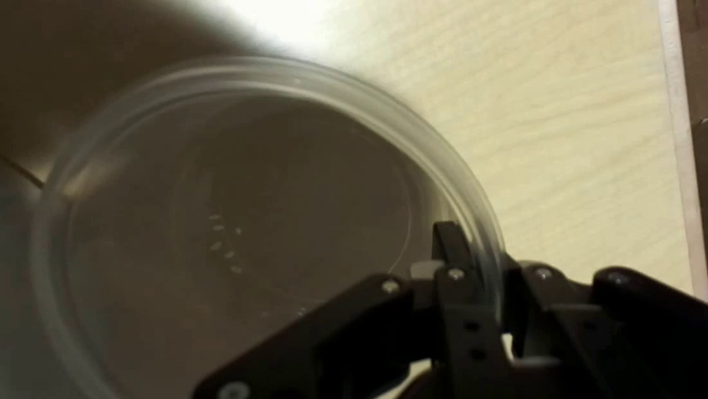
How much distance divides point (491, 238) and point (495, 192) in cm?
16.1

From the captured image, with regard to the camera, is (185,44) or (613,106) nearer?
(185,44)

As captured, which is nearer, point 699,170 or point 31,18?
point 31,18

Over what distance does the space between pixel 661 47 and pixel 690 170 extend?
0.093 metres

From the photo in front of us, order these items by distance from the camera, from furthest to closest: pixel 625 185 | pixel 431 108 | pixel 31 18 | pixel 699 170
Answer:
1. pixel 699 170
2. pixel 625 185
3. pixel 431 108
4. pixel 31 18

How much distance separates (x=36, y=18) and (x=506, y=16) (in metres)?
0.241

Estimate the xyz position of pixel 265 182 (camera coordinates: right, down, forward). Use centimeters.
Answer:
(-4.5, -0.9, 24.5)

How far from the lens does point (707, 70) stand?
139.1 cm

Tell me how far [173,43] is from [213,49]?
0.019 metres

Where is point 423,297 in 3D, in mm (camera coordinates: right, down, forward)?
(19, 27, 127)

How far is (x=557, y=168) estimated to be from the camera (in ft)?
0.995

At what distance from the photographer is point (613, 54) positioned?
29.6 centimetres

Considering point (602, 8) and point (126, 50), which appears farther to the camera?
point (602, 8)

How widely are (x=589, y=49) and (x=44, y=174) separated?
0.315m

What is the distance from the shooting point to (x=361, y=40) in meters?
0.258

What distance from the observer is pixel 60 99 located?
23.2 cm

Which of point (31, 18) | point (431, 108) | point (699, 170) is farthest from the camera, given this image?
point (699, 170)

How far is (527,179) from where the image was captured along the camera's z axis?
11.83 inches

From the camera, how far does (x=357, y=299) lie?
0.119m

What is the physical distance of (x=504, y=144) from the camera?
0.292 meters

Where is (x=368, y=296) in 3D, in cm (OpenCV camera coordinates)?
(0.4, 2.5, 11.9)

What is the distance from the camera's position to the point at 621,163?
0.314 meters

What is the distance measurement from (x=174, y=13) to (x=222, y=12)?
0.023 meters
